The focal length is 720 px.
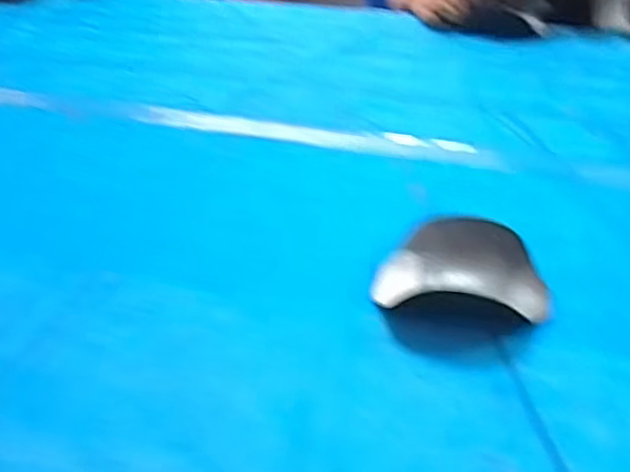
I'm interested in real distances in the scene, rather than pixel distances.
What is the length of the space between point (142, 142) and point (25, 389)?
1.397 feet

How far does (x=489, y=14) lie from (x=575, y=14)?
0.723 feet

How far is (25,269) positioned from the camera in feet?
2.196

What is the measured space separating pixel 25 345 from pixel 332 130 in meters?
0.458

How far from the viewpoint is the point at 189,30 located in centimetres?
115.6

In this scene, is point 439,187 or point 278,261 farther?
point 439,187

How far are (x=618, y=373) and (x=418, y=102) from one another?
0.515 m

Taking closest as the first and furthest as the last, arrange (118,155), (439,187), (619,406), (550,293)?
(619,406) < (550,293) < (439,187) < (118,155)

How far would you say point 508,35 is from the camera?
1.108 metres

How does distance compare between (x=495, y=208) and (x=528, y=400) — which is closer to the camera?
(x=528, y=400)

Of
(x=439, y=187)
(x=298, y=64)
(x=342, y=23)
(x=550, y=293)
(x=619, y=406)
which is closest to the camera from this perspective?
(x=619, y=406)

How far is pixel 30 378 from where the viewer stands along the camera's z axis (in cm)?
55.7

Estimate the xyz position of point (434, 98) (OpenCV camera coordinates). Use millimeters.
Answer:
(159, -183, 957)

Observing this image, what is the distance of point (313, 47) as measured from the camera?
43.30 inches

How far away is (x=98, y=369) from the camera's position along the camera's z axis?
1.838 feet

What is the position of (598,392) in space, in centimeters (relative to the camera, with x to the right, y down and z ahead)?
(20.4, 11.3, 51.1)

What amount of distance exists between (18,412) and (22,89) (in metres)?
0.661

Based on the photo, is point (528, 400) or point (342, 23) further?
point (342, 23)

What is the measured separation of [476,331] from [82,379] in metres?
0.303

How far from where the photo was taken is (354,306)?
1.955 ft

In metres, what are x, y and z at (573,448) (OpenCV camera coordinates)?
(0.172, 0.141, 0.473)

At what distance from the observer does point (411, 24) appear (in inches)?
47.32

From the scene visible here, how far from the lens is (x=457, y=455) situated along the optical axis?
473 millimetres
